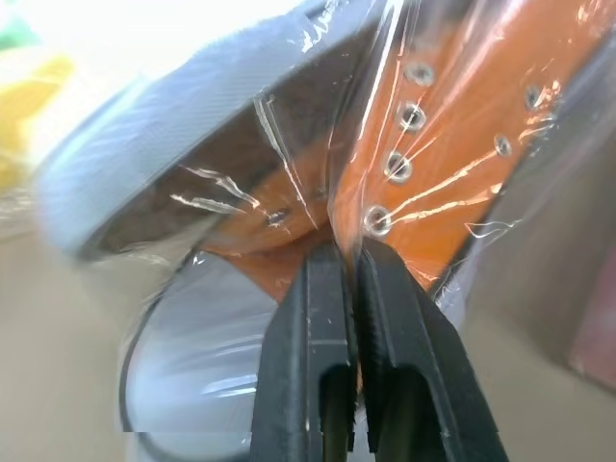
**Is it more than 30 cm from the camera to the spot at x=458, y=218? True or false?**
False.

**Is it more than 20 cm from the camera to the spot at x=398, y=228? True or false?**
False.

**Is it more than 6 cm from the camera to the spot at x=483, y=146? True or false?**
True.

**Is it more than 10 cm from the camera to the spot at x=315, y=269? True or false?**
False.

